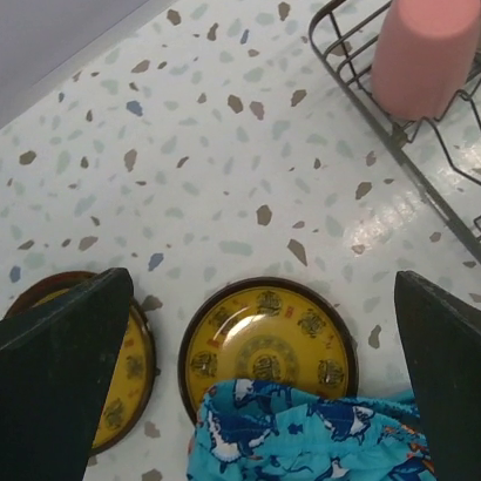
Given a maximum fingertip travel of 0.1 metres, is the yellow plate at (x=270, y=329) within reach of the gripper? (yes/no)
no
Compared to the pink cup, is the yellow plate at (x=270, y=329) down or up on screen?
down
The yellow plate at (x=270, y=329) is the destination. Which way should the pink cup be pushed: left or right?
left
